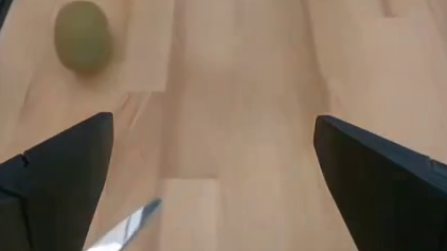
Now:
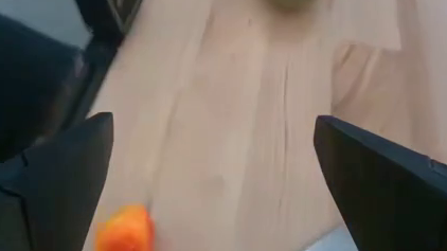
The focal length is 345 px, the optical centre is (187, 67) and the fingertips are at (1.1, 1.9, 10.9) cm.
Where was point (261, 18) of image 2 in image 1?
[65, 84]
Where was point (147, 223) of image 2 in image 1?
out of view
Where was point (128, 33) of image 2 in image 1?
out of view
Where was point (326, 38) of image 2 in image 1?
[112, 93]
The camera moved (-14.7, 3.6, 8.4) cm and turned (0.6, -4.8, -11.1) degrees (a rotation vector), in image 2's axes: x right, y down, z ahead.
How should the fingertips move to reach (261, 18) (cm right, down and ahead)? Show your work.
Match in image 1: (65, 84)
Lens distortion: small
Without the rotation = (65, 84) rotated by (-0.6, 4.8, 11.1) degrees = (95, 67)
Disparity in x = 95 - 261 = -166 px
Pixels from centre = 95 - 187 = -92 px
Depth = (focal length * move right - pixels from centre * move ahead) / disparity = (345 * (-14.7) - (-92) * 8.4) / (-166) = (-5071.5 - (-772.8)) / (-166) = -4298.7 / (-166) = 25.9 cm
Right of the camera = (x - centre x) * depth / focal length = (261 - 187) * 25.9 / 345 = 5.6 cm
Down from the camera = (y - centre y) * depth / focal length = (18 - 67) * 25.9 / 345 = -3.7 cm
Offset = (right, down, depth) - fingertips = (5.6, -3.7, 25.9) - (1.1, 1.9, 10.9) = (4.5, -5.6, 15.0) cm
Would the fingertips close on that exact spot? no
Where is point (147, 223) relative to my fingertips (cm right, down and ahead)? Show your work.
Match in image 1: out of view, so can't triangulate
Depth by eye: about 16.7 cm
Right of the camera = (x - centre x) * depth / focal length = (147 - 187) * 16.7 / 345 = -1.9 cm
Down from the camera = (y - centre y) * depth / focal length = (223 - 67) * 16.7 / 345 = 7.6 cm
Offset = (right, down, depth) - fingertips = (-1.9, 7.6, 16.7) - (1.1, 1.9, 10.9) = (-3.0, 5.7, 5.8) cm
Would the fingertips close on that exact spot? no
